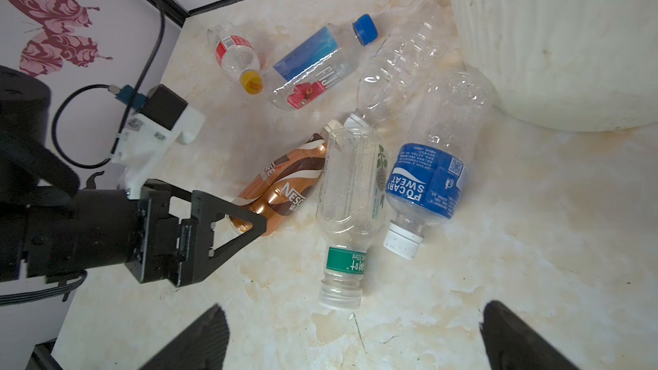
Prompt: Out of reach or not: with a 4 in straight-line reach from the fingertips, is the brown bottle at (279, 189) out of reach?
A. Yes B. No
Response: A

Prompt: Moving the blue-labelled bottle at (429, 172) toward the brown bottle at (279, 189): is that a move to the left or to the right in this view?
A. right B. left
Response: B

